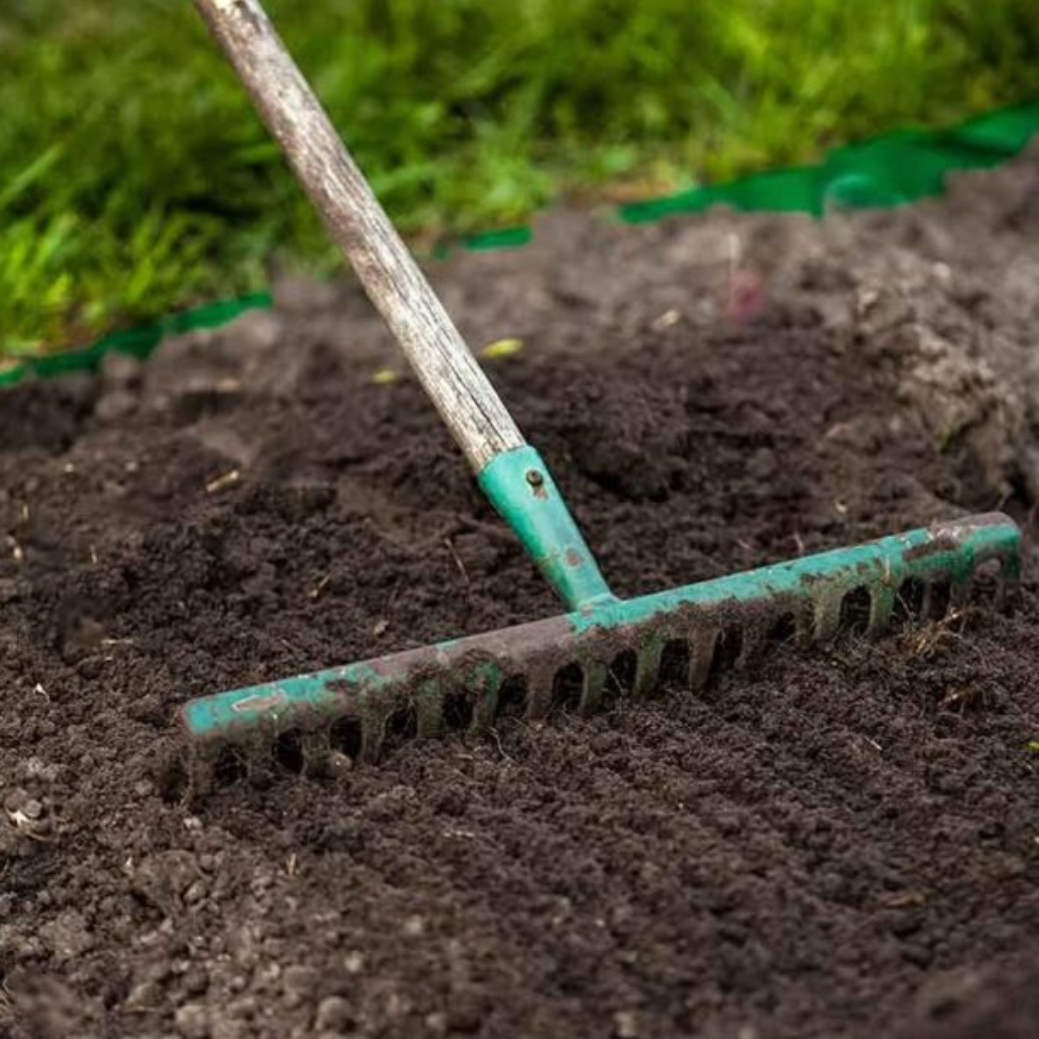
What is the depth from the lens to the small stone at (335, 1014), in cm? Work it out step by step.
Edges: (315, 1014), (353, 1013)
Actual size across the line of sight ≈ 4.4 cm
Apparent size = sqrt((353 - 315)^2 + (1014 - 1013)^2) = 38 px
Focal length ≈ 1840 px
Depth = focal length * actual size / apparent size = 1840 * 4.4 / 38 = 213.1 cm
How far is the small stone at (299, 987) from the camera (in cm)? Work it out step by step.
Edges: (297, 964), (297, 1005)
Actual size across the line of sight ≈ 4.9 cm
Apparent size = 1005 - 964 = 41 px
Depth = focal length * actual size / apparent size = 1840 * 4.9 / 41 = 219.9 cm
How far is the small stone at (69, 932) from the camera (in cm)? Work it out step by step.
Edges: (43, 944), (84, 917)
Actual size across the line of sight ≈ 6.4 cm
Apparent size = sqrt((84 - 43)^2 + (944 - 917)^2) = 49 px
Depth = focal length * actual size / apparent size = 1840 * 6.4 / 49 = 240.3 cm
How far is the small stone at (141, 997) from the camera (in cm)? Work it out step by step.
Edges: (125, 1002), (161, 990)
Actual size across the line of sight ≈ 4.7 cm
Apparent size = sqrt((161 - 125)^2 + (1002 - 990)^2) = 38 px
Depth = focal length * actual size / apparent size = 1840 * 4.7 / 38 = 227.6 cm
